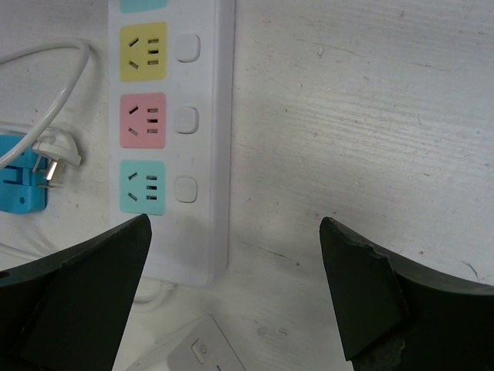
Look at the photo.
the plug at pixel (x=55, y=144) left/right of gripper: left
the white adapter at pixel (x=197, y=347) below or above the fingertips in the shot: below
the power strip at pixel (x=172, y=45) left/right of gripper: left
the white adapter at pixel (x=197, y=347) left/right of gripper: left
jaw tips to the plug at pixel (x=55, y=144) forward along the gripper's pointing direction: 8.3 centimetres
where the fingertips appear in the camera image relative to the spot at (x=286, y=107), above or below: below
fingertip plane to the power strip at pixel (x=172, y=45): 9.7 centimetres
